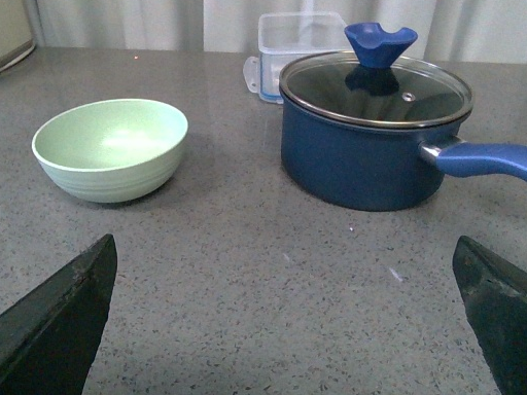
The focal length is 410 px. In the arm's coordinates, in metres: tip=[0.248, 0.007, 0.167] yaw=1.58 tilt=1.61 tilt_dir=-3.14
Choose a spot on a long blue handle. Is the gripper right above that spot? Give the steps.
Long blue handle: at (505, 166)
Where the gripper would land: below the picture
Error right in the picture ≈ 0.158 m
Error up in the picture ≈ 0.148 m
Picture right, in the arm's axes = (cos(yaw), sin(yaw)) = (cos(1.58), sin(1.58)) = (-0.009, 1.000)
Picture up, in the arm's axes = (-sin(yaw), cos(yaw)) = (-1.000, -0.009)
Move = error right × picture right + error up × picture up = 0.158 × (-0.009, 1.000) + 0.148 × (-1.000, -0.009) = (-0.149, 0.157) m
Target = tip + move = (0.248, 0.007) + (-0.149, 0.157) = (0.099, 0.164) m
Length of the move = √((-0.149)² + 0.157²) = 0.216 m
Lined up (within 0.02 m)? 0.216 ≥ 0.02, so no
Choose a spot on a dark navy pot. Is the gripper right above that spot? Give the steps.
Dark navy pot: at (374, 141)
Where the gripper would land: below the picture
Error right in the picture ≈ 0.089 m
Error up in the picture ≈ 0.201 m
Picture right, in the arm's axes = (cos(yaw), sin(yaw)) = (cos(1.58), sin(1.58)) = (-0.009, 1.000)
Picture up, in the arm's axes = (-sin(yaw), cos(yaw)) = (-1.000, -0.009)
Move = error right × picture right + error up × picture up = 0.089 × (-0.009, 1.000) + 0.201 × (-1.000, -0.009) = (-0.202, 0.087) m
Target = tip + move = (0.248, 0.007) + (-0.202, 0.087) = (0.046, 0.094) m
Length of the move = √((-0.202)² + 0.087²) = 0.220 m
Lined up (within 0.02 m)? 0.220 ≥ 0.02, so no
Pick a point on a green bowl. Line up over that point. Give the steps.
Green bowl: at (110, 149)
Where the gripper would land: below the picture
Error right in the picture ≈ -0.147 m
Error up in the picture ≈ 0.293 m
Picture right, in the arm's axes = (cos(yaw), sin(yaw)) = (cos(1.58), sin(1.58)) = (-0.009, 1.000)
Picture up, in the arm's axes = (-sin(yaw), cos(yaw)) = (-1.000, -0.009)
Move = error right × picture right + error up × picture up = -0.147 × (-0.009, 1.000) + 0.293 × (-1.000, -0.009) = (-0.292, -0.150) m
Target = tip + move = (0.248, 0.007) + (-0.292, -0.150) = (-0.044, -0.143) m
Length of the move = √((-0.292)² + (-0.150)²) = 0.328 m
Lined up to begin with (within 0.02 m)? 0.328 ≥ 0.02, so no
